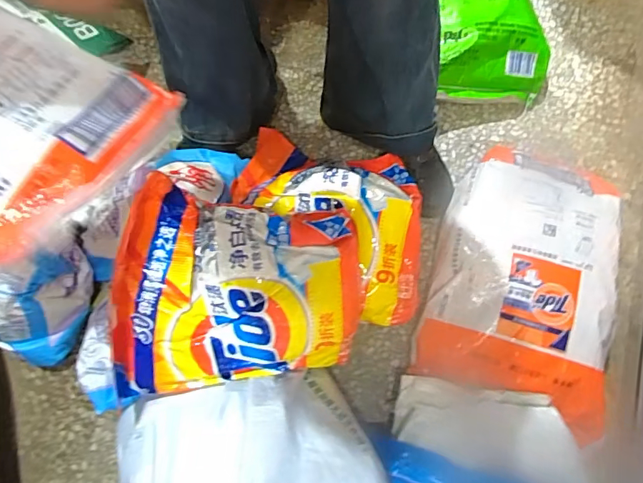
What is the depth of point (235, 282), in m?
0.635
